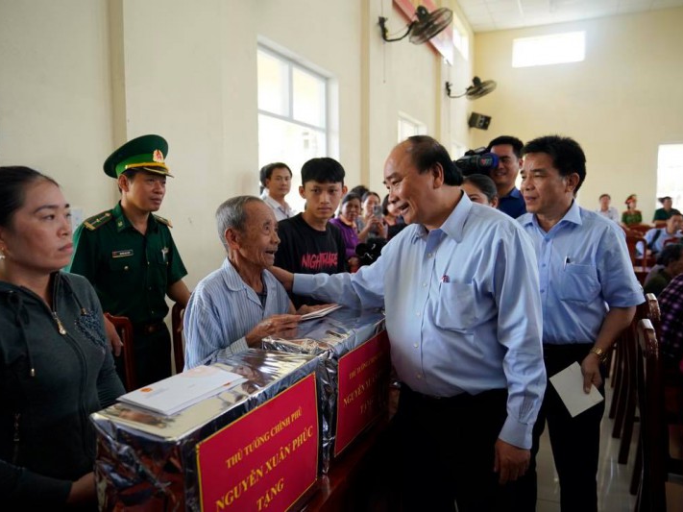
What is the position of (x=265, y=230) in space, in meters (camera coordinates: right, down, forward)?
(-0.22, -0.07, 1.36)

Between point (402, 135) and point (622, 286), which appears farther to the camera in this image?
point (402, 135)

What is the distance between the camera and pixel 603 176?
33.4ft

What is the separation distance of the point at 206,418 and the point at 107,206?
198 centimetres

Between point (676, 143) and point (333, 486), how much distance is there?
453 inches

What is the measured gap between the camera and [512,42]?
10.8 metres

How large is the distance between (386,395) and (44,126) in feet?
5.88

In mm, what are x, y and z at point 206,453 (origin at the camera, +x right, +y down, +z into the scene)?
(-176, 258, 614)

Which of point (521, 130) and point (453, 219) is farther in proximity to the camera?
point (521, 130)

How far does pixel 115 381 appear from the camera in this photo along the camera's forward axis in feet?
3.74

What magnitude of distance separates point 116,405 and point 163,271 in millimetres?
1493

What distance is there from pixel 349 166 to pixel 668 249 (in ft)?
10.1

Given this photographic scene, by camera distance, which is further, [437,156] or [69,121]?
[69,121]

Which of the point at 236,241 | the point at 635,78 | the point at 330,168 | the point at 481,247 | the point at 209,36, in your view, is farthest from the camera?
the point at 635,78

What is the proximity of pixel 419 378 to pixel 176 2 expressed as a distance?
2482mm

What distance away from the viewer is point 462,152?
35.2 feet

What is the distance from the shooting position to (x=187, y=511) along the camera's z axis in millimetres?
602

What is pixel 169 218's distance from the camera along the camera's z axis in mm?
2644

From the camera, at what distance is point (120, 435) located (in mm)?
610

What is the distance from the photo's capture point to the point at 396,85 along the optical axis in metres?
6.35

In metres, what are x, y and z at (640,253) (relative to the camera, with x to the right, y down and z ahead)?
(3.96, -0.04, 6.16)

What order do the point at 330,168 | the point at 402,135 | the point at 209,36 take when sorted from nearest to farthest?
1. the point at 330,168
2. the point at 209,36
3. the point at 402,135

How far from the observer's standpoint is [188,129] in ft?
8.99
